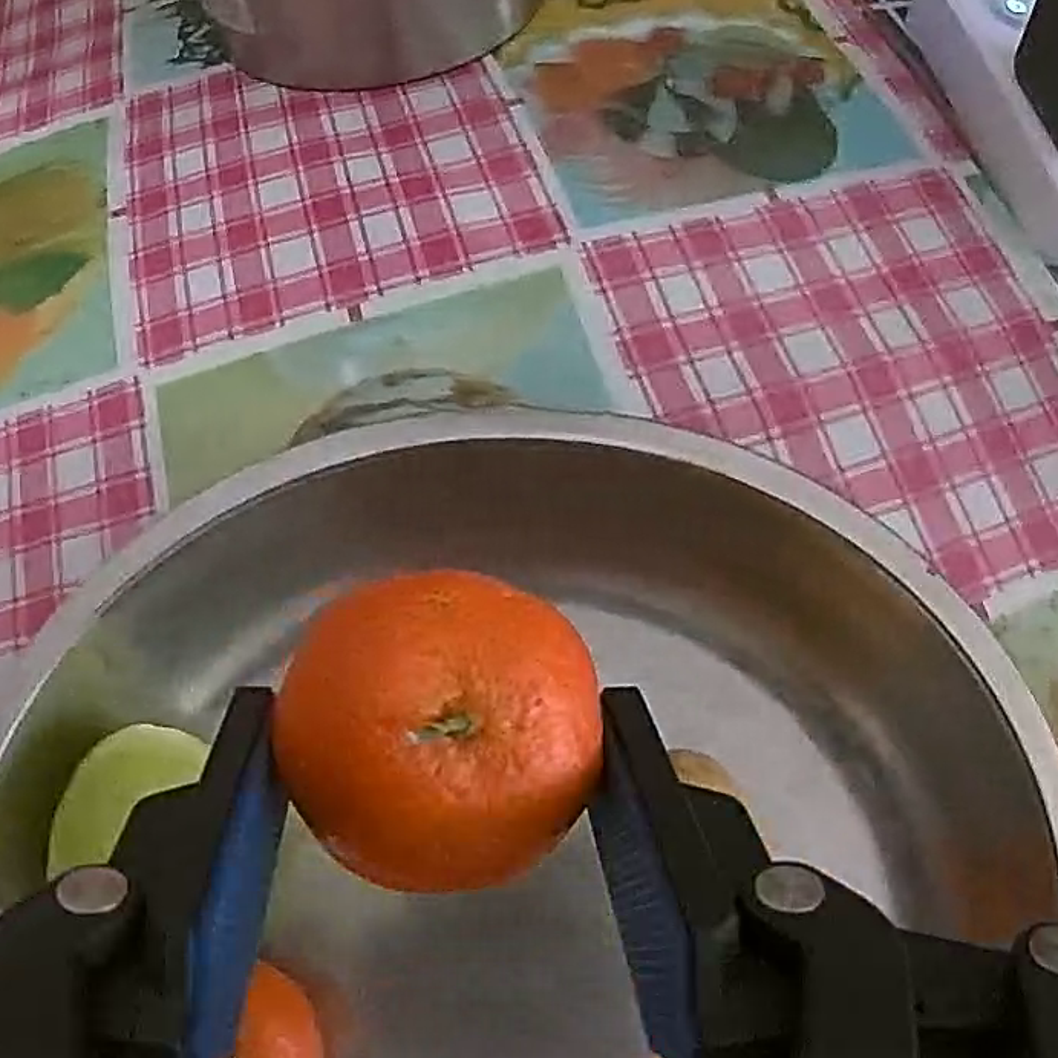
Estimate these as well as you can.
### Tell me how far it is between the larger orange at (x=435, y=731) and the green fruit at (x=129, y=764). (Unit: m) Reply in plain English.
My estimate is 0.101 meters.

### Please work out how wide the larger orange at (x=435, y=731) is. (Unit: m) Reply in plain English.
Somewhere near 0.037 meters.

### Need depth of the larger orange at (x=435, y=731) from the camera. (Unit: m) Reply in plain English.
0.096 meters.

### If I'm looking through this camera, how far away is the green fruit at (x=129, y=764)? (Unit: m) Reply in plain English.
Around 0.171 meters.

